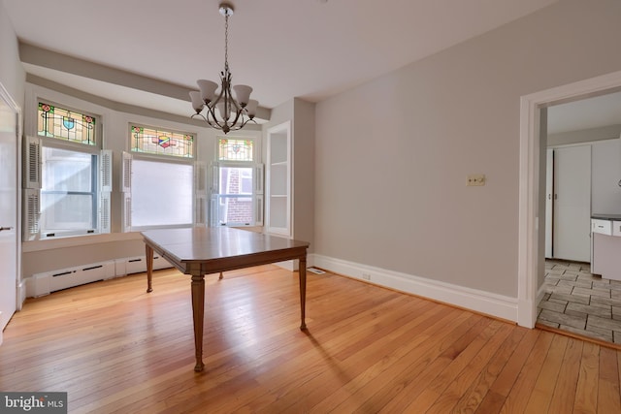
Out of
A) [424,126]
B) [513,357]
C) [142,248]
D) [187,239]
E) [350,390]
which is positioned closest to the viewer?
[350,390]

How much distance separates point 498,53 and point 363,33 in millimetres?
1278

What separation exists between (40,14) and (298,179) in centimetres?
316

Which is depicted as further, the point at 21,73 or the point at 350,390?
the point at 21,73

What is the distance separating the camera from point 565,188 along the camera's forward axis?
5.15 metres

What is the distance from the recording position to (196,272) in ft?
5.73

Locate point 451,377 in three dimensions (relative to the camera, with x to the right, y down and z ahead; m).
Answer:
(0.89, 1.08, 1.72)

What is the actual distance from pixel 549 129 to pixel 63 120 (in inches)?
308

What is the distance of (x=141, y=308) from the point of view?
2.76 m

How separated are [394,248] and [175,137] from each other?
3896 mm

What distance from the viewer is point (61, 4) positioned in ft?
7.34

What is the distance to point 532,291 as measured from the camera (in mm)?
2377

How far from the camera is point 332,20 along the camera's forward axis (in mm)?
2457

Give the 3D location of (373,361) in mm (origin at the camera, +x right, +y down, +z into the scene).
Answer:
(436, 1076, 1889)

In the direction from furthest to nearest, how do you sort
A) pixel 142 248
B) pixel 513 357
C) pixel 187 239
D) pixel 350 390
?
pixel 142 248 → pixel 187 239 → pixel 513 357 → pixel 350 390

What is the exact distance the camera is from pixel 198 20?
2.43 m

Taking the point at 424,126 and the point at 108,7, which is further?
the point at 424,126

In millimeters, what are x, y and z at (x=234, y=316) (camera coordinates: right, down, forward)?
(-733, 1055, 2605)

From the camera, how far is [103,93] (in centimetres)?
358

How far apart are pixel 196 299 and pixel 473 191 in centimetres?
268

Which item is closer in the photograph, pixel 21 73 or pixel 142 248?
pixel 21 73

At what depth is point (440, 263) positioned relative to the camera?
298 cm

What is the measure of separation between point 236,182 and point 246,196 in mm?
315
